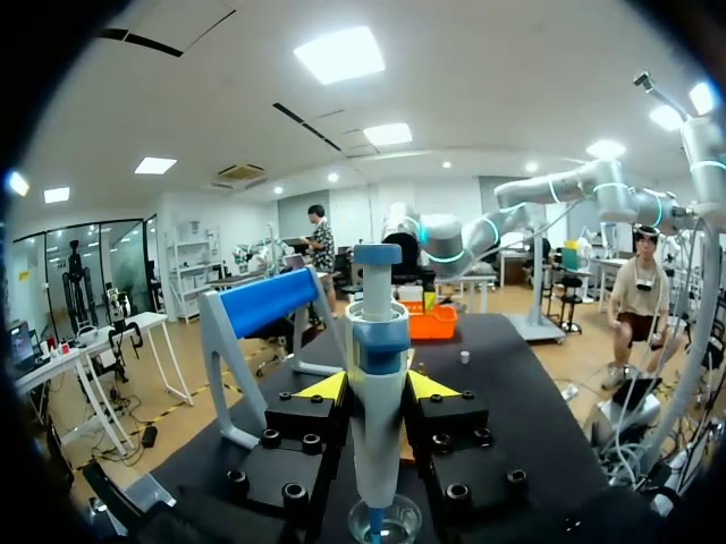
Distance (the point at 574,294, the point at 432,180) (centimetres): 407
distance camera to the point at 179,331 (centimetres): 293
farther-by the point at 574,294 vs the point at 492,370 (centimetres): 160
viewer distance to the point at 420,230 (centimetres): 59
